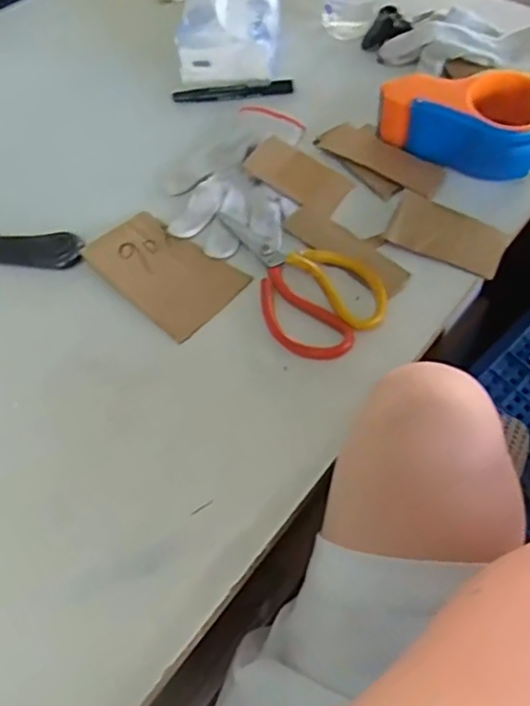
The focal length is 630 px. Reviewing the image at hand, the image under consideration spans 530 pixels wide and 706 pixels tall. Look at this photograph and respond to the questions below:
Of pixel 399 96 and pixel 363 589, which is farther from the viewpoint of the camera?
pixel 399 96

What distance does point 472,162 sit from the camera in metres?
0.561

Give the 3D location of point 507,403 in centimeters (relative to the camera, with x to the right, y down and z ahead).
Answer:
(34.2, 7.1, 87.7)

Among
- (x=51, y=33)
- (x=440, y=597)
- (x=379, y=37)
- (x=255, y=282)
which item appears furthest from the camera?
(x=51, y=33)

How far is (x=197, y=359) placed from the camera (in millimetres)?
492

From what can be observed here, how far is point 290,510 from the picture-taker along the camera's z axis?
42.9 cm

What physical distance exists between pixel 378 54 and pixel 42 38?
0.416 metres

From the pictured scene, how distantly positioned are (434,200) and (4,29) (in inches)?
23.35

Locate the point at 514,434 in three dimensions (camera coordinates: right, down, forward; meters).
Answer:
(0.317, 0.104, 0.790)

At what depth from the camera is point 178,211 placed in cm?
57.9

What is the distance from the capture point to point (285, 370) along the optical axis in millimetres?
489

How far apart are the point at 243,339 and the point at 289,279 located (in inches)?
2.69

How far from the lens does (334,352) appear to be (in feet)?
1.616

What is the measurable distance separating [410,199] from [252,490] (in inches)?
11.52

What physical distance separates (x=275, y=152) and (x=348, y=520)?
1.177ft

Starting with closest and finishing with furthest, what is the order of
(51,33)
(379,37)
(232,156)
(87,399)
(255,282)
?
(87,399)
(255,282)
(232,156)
(379,37)
(51,33)

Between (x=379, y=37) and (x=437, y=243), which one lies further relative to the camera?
(x=379, y=37)

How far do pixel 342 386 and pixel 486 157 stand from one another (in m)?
0.254

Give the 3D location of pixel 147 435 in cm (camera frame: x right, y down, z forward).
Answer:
(-8.4, 5.9, 46.0)

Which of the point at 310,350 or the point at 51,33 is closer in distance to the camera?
the point at 310,350

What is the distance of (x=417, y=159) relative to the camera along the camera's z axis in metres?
0.590

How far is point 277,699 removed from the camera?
0.427 meters

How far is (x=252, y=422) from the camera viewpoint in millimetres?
462
